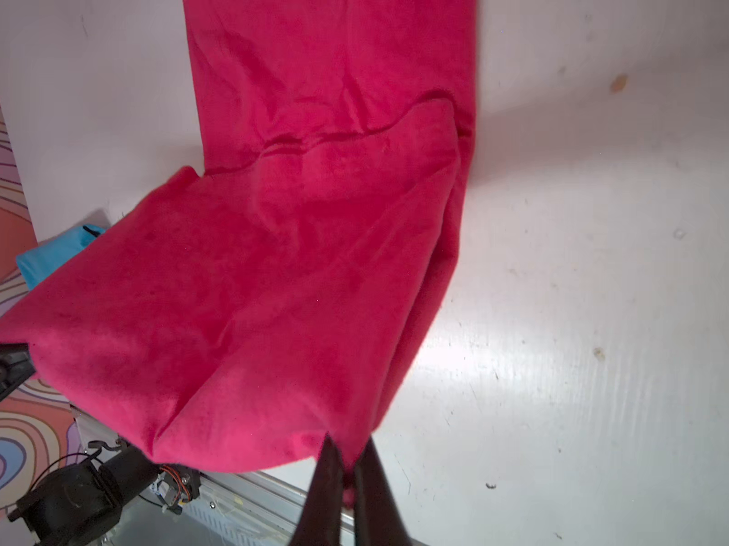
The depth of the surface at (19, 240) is 52.3 cm.
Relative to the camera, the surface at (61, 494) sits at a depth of 35.4 cm.
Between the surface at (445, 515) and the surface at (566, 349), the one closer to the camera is the surface at (566, 349).
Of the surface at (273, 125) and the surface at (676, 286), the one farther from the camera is the surface at (273, 125).
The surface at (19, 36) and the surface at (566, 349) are 74.7 cm apart.
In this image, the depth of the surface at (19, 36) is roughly 40.8 cm.
